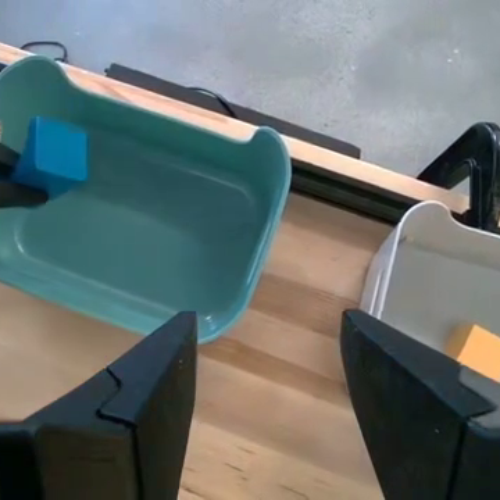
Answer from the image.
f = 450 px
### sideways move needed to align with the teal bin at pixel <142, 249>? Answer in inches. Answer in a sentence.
With respect to the gripper tips, the lateral displacement of the teal bin at pixel <142, 249> is 3.2 inches to the left.

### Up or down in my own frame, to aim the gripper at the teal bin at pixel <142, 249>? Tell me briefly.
You'd move down.

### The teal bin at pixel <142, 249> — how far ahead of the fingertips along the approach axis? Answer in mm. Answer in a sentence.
The gripper's remaining advance to be level with the teal bin at pixel <142, 249> is 231 millimetres.

